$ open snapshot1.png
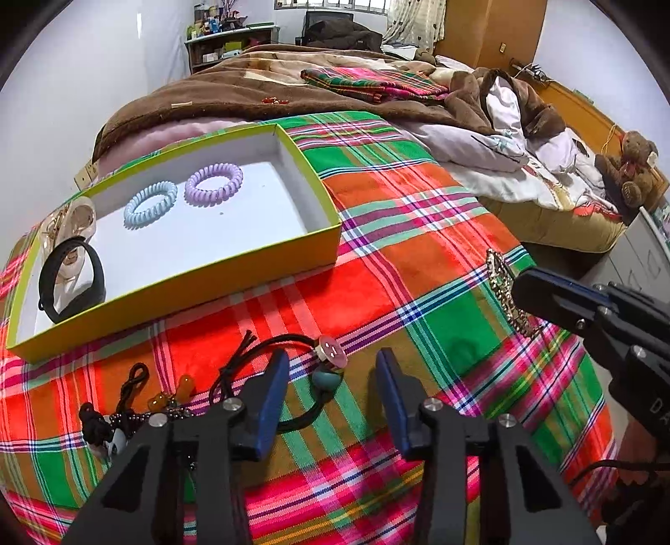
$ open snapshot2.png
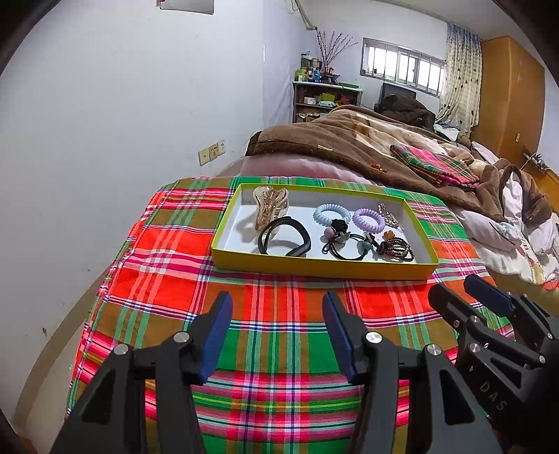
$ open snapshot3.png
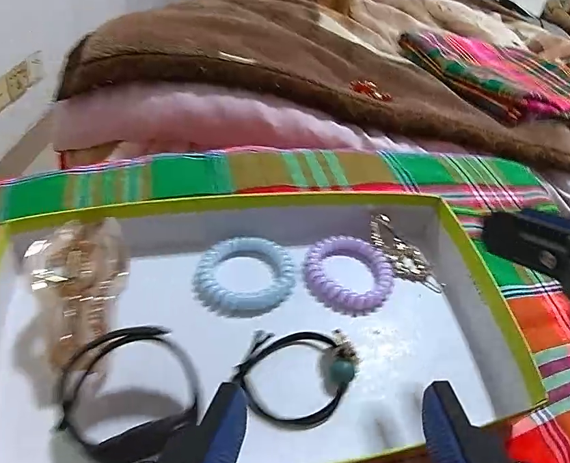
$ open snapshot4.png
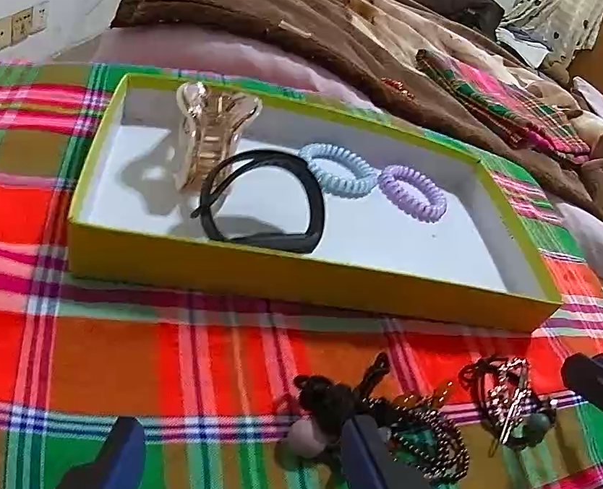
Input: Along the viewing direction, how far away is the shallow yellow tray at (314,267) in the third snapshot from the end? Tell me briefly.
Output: 22.6 centimetres.
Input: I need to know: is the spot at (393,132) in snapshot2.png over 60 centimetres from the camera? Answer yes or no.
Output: yes
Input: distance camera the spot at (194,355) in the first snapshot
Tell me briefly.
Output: Maybe 12.2 centimetres.
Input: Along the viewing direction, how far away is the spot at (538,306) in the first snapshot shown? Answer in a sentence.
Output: It's 8.8 centimetres away.
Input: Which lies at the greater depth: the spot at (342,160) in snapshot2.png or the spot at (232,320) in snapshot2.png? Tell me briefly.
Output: The spot at (342,160) in snapshot2.png, I'd say.
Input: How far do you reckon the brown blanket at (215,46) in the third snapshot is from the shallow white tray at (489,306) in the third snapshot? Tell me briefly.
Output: Just about 39.3 centimetres.
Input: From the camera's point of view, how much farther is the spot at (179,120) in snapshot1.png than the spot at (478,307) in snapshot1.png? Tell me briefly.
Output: By about 15.9 centimetres.
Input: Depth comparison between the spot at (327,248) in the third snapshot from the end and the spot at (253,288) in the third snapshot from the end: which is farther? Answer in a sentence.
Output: That would be the spot at (327,248) in the third snapshot from the end.
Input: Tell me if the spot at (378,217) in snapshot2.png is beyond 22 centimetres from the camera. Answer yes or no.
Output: yes
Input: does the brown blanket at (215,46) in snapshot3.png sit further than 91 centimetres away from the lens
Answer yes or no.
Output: no
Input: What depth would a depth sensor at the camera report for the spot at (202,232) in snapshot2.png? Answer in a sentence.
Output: The depth is 29.6 centimetres.
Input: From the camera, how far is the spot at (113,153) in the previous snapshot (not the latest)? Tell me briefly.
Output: Approximately 44.8 centimetres.
